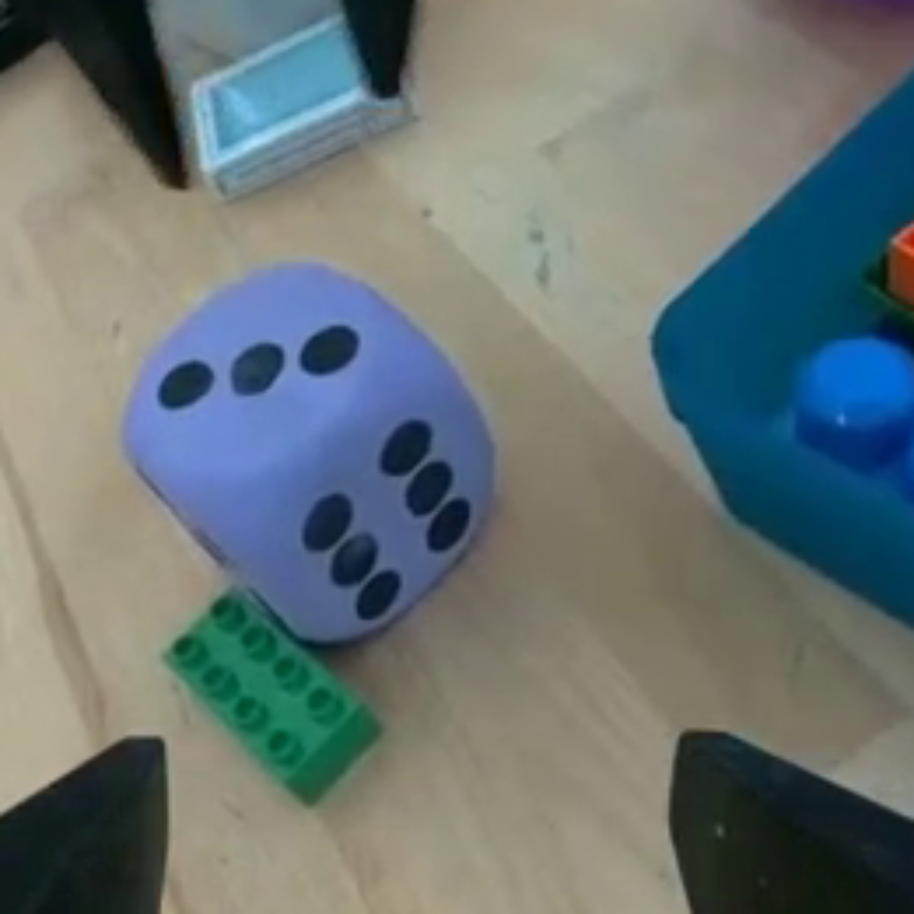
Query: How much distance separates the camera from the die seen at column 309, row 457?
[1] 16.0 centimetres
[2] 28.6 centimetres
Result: [2] 28.6 centimetres
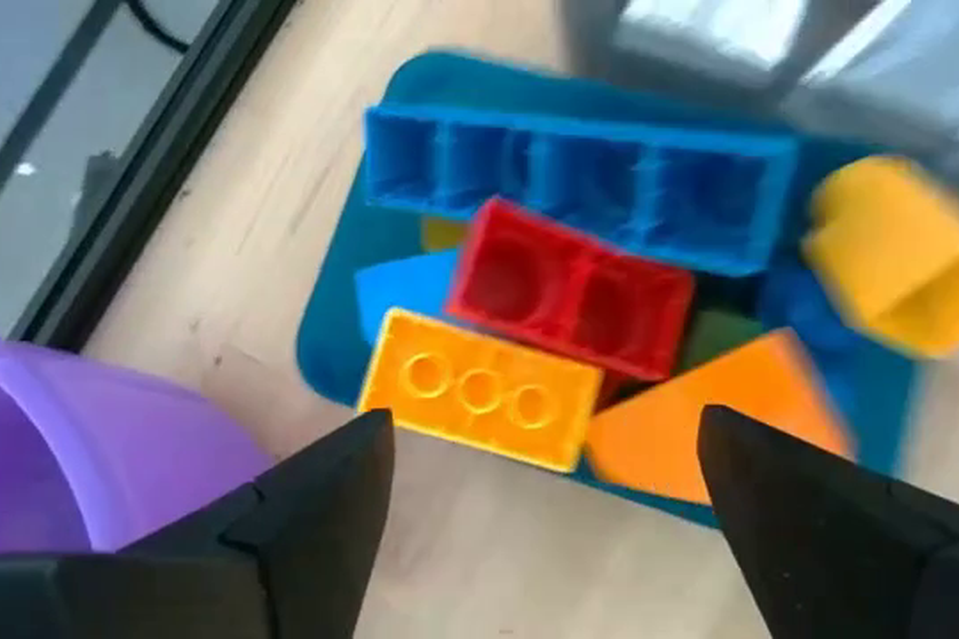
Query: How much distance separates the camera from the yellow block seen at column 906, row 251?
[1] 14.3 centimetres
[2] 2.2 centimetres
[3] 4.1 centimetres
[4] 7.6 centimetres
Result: [1] 14.3 centimetres
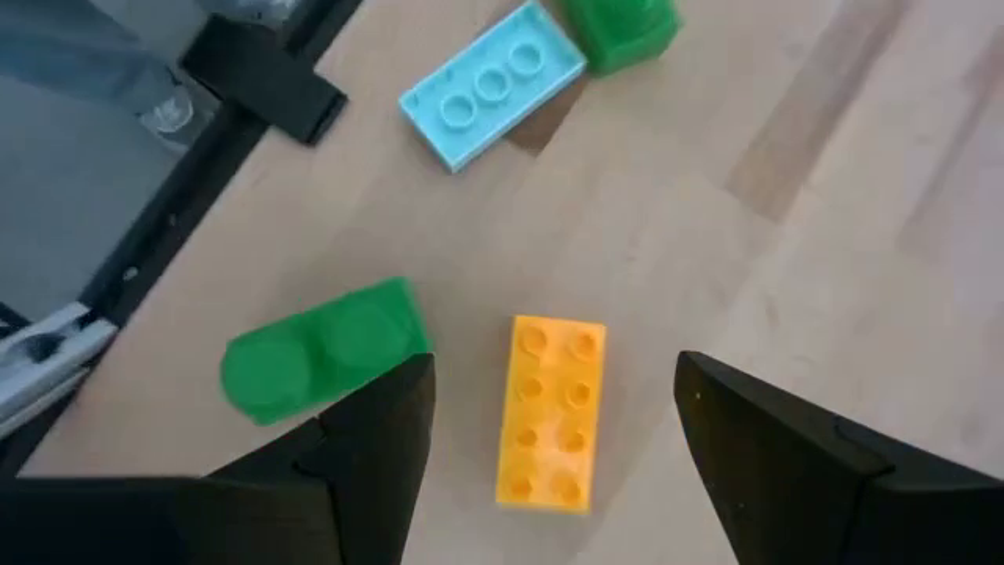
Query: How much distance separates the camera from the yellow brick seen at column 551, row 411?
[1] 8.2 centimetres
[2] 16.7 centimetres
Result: [2] 16.7 centimetres
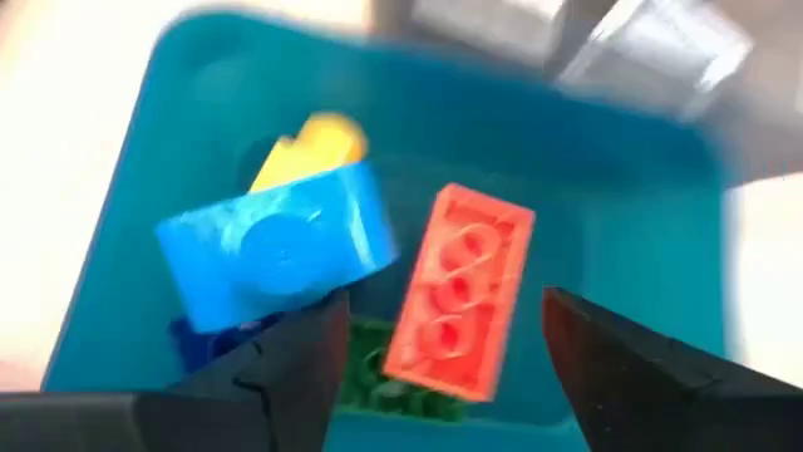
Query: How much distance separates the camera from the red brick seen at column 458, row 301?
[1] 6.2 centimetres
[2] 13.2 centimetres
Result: [2] 13.2 centimetres
